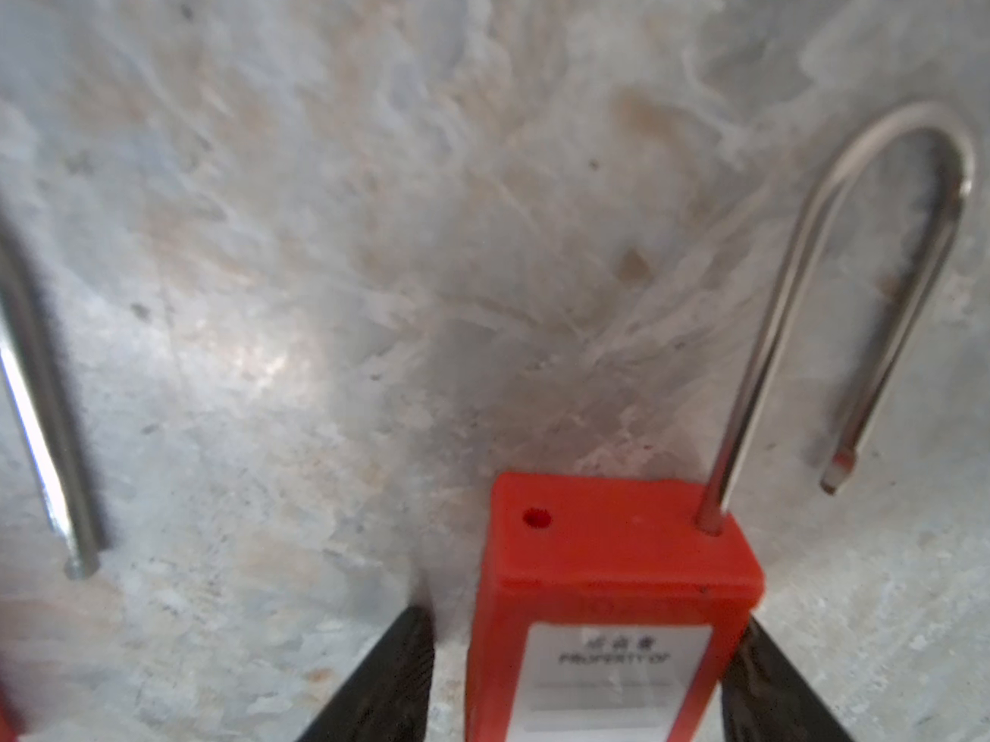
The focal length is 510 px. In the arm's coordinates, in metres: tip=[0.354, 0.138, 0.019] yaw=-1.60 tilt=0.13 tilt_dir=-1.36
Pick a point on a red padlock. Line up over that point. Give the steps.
Red padlock: at (609, 614)
Where the gripper would land: (556, 641)
Offset right in the image ≈ 0.005 m
Offset up in the image ≈ 0.026 m
Image right, in the arm's axes = (cos(yaw), sin(yaw)) = (cos(-1.60), sin(-1.60)) = (-0.029, -1.000)
Image up, in the arm's axes = (-sin(yaw), cos(yaw)) = (1.000, -0.029)
Move = offset right * image right + offset up * image up = 0.005 * (-0.029, -1.000) + 0.026 * (1.000, -0.029) = (0.026, -0.006) m
Target = tip + move = (0.354, 0.138) + (0.026, -0.006) = (0.380, 0.132) m
Distance to move = sqrt(0.026^2 + (-0.006)^2) = 0.027 m
Lined up before the move (within 0.02 m)? 0.027 >= 0.02, so no
